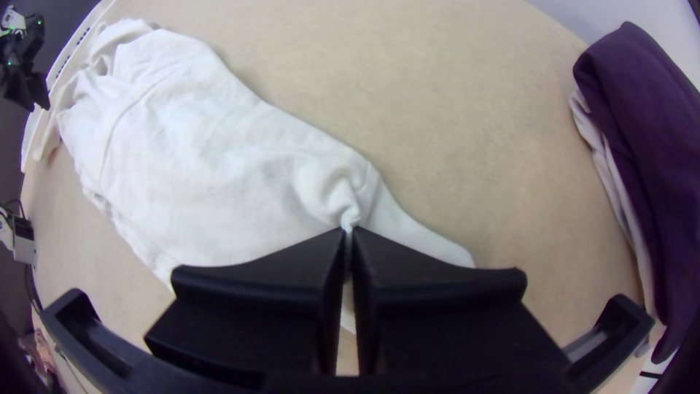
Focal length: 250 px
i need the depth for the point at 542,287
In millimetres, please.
I'd say 111 mm.

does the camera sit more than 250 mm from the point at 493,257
No

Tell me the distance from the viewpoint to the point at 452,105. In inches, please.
6.0 in from the camera.

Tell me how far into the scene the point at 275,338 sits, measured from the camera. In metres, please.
The point at 275,338 sits about 0.032 m away.

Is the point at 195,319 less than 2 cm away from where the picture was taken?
No

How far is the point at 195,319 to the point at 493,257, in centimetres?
Straight line: 14.4 cm.

